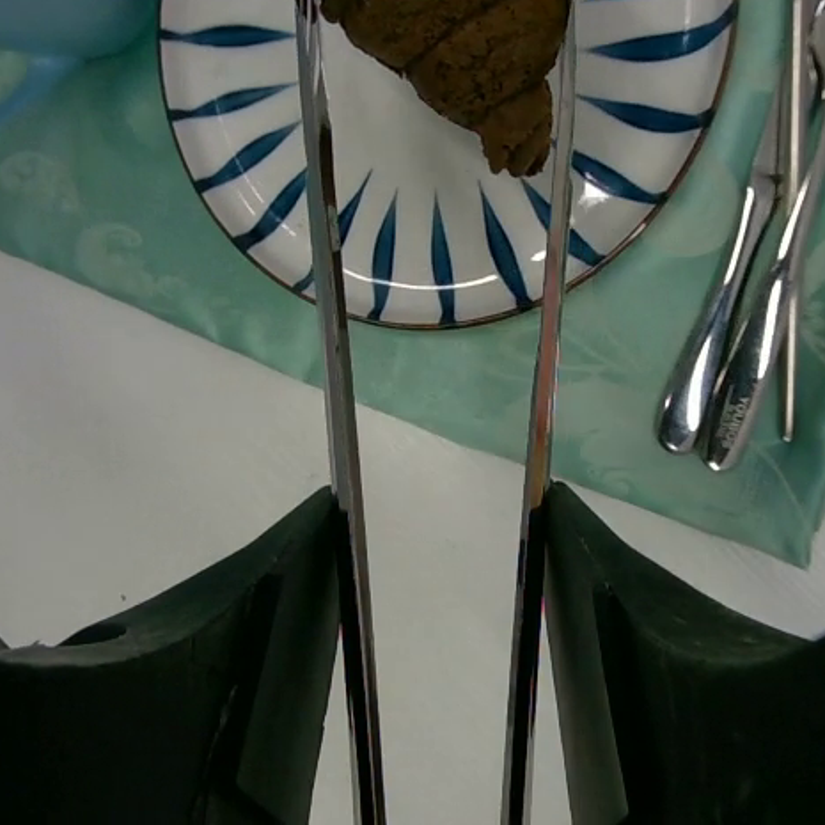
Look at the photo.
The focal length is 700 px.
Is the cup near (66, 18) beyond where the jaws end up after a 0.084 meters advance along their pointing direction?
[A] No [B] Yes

B

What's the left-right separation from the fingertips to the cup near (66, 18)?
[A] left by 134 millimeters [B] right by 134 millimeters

A

